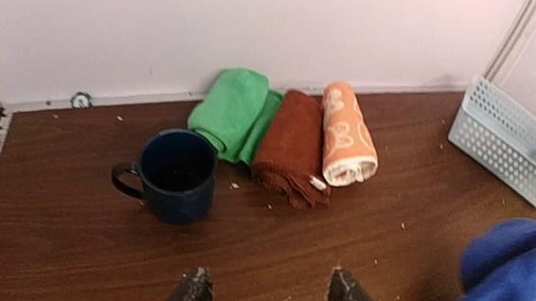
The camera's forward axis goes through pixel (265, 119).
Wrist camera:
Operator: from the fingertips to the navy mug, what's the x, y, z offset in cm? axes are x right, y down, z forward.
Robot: [-11.7, 1.0, 30.1]
